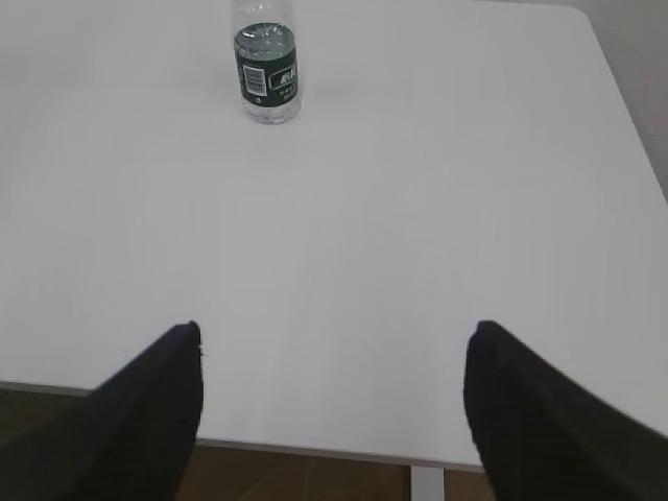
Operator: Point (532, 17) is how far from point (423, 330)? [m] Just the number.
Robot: 0.486
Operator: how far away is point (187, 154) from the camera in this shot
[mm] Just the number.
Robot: 497
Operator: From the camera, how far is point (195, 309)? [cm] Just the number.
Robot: 39.4
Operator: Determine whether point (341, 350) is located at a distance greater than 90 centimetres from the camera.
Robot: No.
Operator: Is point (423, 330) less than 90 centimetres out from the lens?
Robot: Yes.
